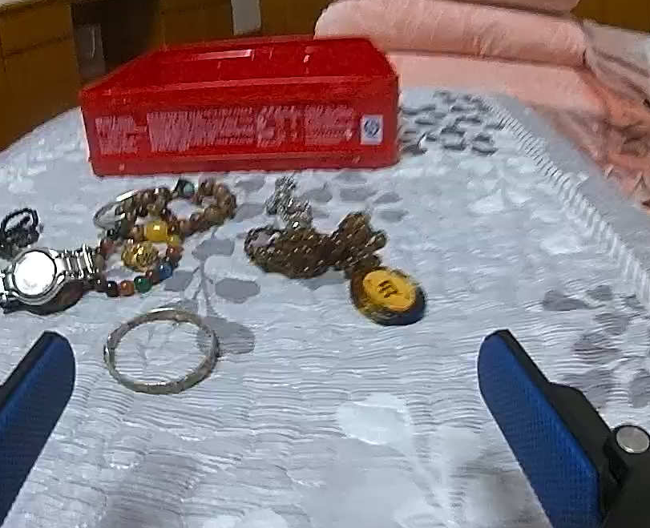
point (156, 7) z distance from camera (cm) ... 207
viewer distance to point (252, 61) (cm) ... 52
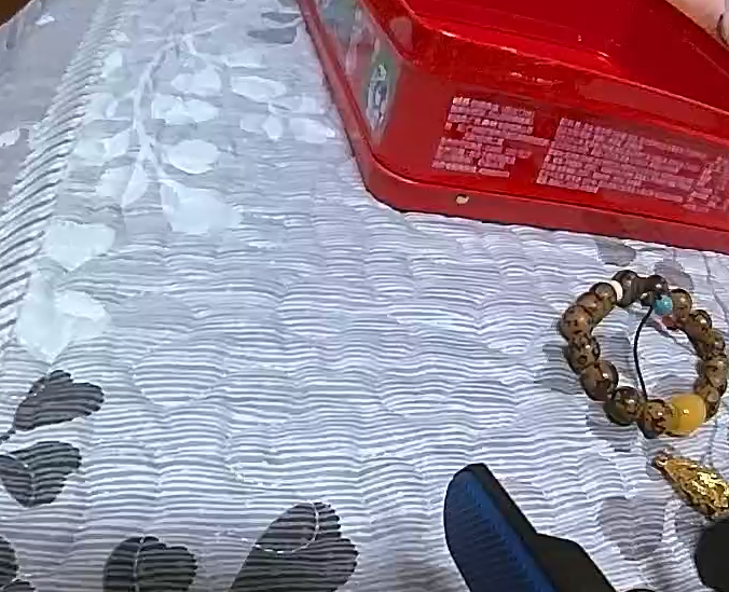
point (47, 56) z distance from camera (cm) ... 26
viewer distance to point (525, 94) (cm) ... 21
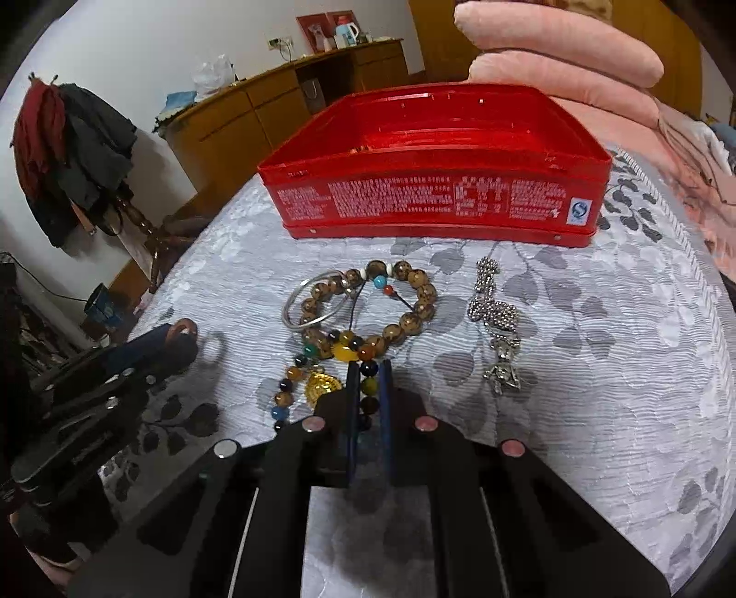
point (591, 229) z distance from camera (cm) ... 14
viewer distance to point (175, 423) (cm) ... 14
